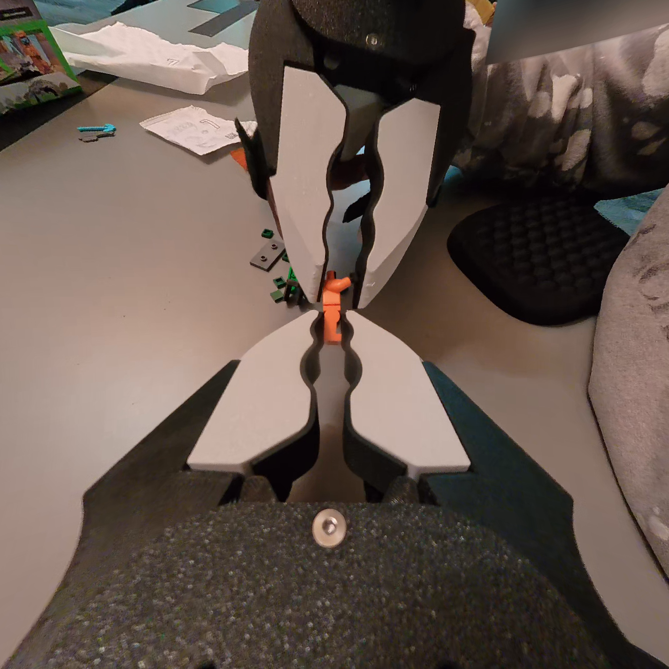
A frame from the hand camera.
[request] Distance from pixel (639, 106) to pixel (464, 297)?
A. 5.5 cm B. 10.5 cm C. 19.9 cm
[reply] C.
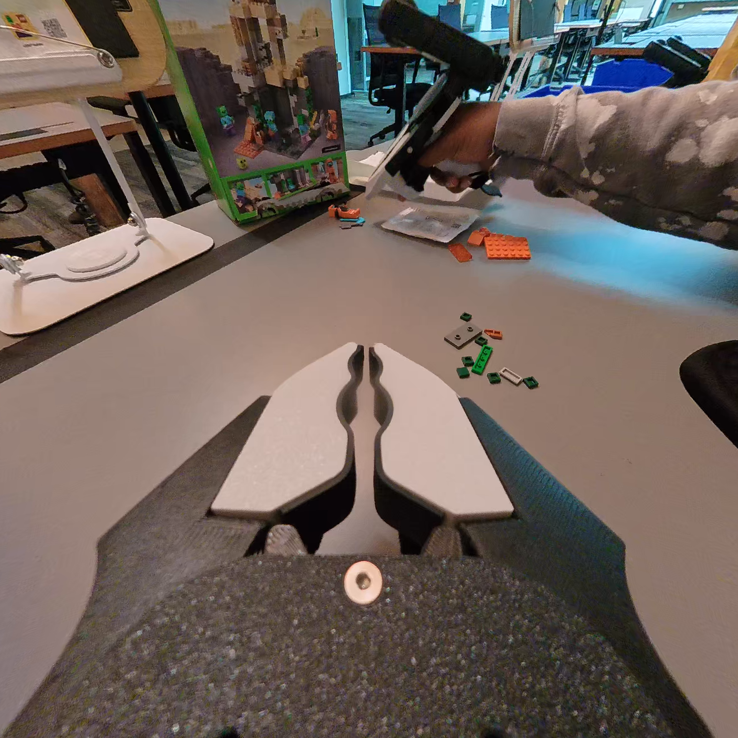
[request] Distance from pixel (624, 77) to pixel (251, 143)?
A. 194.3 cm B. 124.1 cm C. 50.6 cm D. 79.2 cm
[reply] B.
